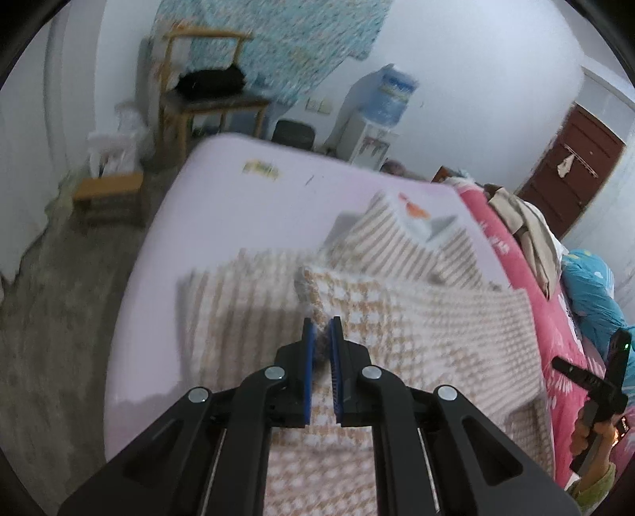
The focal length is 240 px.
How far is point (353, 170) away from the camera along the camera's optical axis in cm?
44.1

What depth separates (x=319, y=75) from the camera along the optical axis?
1148 millimetres

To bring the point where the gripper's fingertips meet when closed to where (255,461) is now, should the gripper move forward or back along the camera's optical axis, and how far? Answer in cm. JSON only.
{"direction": "back", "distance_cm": 8.8}

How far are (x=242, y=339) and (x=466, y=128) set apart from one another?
204.1 centimetres

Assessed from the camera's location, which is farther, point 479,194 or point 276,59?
point 276,59

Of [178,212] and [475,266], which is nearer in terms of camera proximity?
[178,212]

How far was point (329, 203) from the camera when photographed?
0.340m

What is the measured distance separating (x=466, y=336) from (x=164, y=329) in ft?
0.891

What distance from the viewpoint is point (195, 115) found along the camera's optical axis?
0.644m

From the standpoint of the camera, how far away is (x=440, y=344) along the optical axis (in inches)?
7.29

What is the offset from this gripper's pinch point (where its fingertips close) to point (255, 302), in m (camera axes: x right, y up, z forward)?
(-0.044, 0.008, 0.044)

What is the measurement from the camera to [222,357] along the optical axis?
0.476 ft

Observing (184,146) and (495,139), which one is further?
(495,139)

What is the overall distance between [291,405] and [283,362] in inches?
0.88

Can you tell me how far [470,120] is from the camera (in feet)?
4.348

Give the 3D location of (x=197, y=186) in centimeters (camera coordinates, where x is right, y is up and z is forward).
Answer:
(-15.2, 10.2, 27.3)

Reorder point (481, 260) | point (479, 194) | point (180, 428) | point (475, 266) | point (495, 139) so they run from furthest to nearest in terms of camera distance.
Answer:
1. point (495, 139)
2. point (479, 194)
3. point (481, 260)
4. point (475, 266)
5. point (180, 428)

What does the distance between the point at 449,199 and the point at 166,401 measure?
1.945ft

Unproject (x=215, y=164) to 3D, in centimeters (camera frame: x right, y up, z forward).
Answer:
(-14.8, 15.0, 31.3)

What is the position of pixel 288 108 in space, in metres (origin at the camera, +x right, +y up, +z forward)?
(-0.176, 0.996, 1.298)

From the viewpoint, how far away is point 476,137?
1.447 m

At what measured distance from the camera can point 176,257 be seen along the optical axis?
205mm

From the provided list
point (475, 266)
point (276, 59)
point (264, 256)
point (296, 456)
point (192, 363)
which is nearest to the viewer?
point (296, 456)

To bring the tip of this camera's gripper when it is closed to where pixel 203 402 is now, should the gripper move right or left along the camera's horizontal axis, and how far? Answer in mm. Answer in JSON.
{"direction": "left", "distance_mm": 34}

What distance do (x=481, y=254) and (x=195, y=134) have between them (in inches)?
62.67

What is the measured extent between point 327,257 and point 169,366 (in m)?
0.174

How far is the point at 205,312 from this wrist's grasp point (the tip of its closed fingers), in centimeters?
8.6
